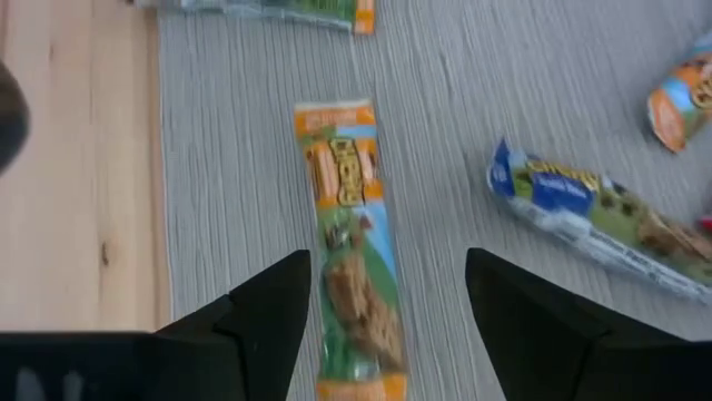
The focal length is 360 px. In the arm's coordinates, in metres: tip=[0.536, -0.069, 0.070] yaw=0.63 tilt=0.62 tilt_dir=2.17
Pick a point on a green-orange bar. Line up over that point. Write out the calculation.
Green-orange bar: pixel (352, 256)
Going straight down, the gripper lands at: (381, 277)
Gap right in the image ≈ -0.013 m
Gap up in the image ≈ 0.008 m
Image right, in the arm's axes = (cos(yaw), sin(yaw)) = (cos(0.63), sin(0.63)) = (0.808, 0.589)
Image up, in the arm's axes = (-sin(yaw), cos(yaw)) = (-0.589, 0.808)
Move = gap right × image right + gap up × image up = -0.013 × (0.808, 0.589) + 0.008 × (-0.589, 0.808) = (-0.015, -0.001) m
Goal = tip + move = (0.536, -0.069) + (-0.015, -0.001) = (0.521, -0.070) m
Distance to move = √((-0.015)² + (-0.001)²) = 0.015 m
Already lined up (within 0.02 m)? 0.015 < 0.02, so yes
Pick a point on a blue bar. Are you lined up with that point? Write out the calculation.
Blue bar: pixel (590, 211)
Going straight down, the gripper lands at: (381, 277)
Gap right in the image ≈ 0.088 m
Gap up in the image ≈ 0.025 m
Image right, in the arm's axes = (cos(yaw), sin(yaw)) = (cos(0.63), sin(0.63)) = (0.808, 0.589)
Image up, in the arm's axes = (-sin(yaw), cos(yaw)) = (-0.589, 0.808)
Move = gap right × image right + gap up × image up = 0.088 × (0.808, 0.589) + 0.025 × (-0.589, 0.808) = (0.056, 0.072) m
Goal = tip + move = (0.536, -0.069) + (0.056, 0.072) = (0.592, 0.003) m
Distance to move = √(0.056² + 0.072²) = 0.091 m
Lined up (within 0.02 m)? 0.091 ≥ 0.02, so no
